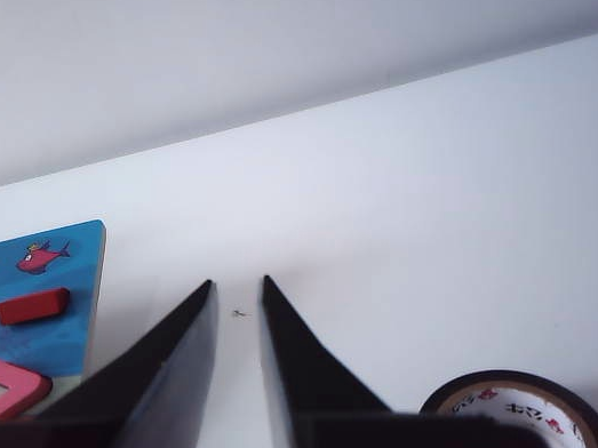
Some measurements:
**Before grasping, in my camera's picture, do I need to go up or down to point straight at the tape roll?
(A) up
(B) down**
B

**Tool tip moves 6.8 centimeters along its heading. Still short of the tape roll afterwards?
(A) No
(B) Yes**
A

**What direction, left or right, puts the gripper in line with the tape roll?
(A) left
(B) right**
B

